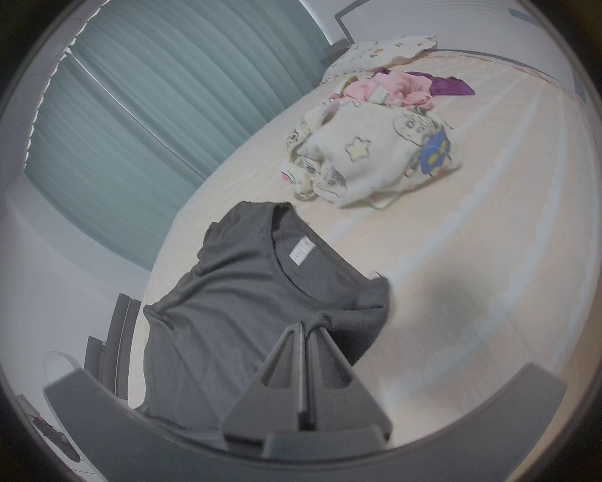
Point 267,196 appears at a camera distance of 0.320 meters.
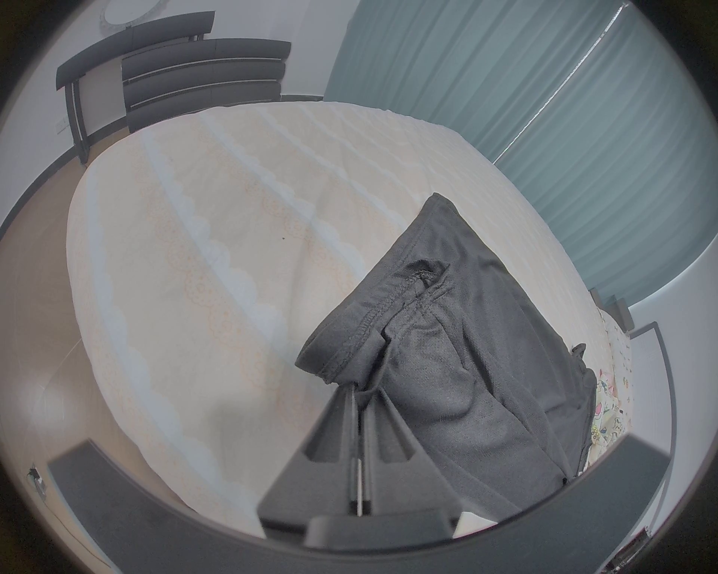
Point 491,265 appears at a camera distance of 0.212 meters.
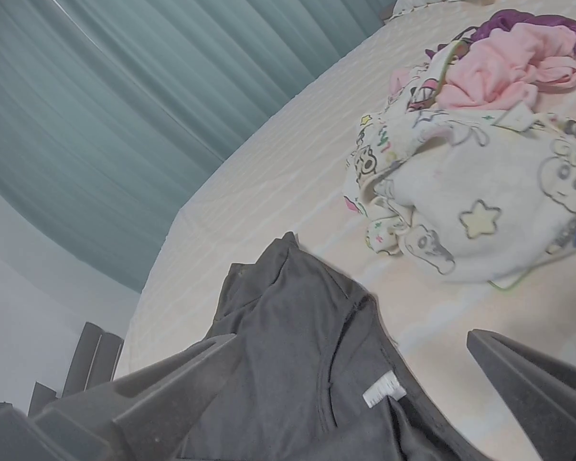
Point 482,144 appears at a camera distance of 0.101 meters.
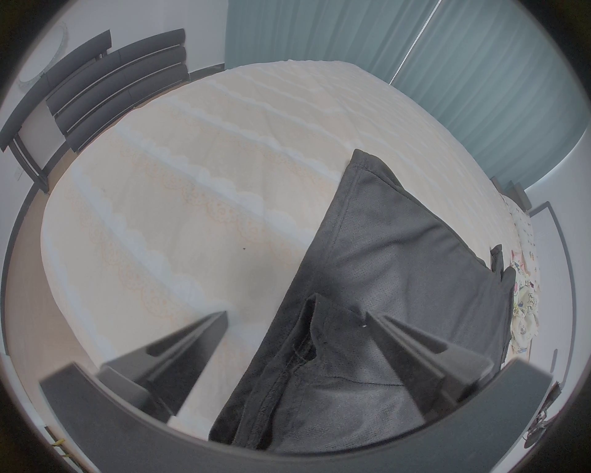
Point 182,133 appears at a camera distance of 0.136 meters.
